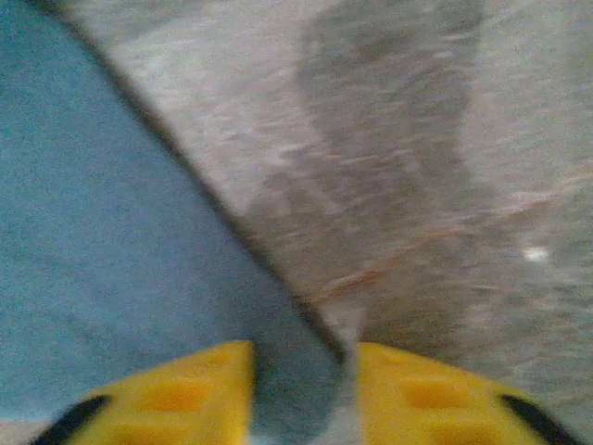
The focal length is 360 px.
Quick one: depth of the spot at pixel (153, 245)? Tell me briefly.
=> Close to 8.9 cm.
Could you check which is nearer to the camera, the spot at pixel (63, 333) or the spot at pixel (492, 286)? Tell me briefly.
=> The nearer one is the spot at pixel (492, 286).
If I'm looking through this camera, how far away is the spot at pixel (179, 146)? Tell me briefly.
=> Somewhere near 7.7 cm.
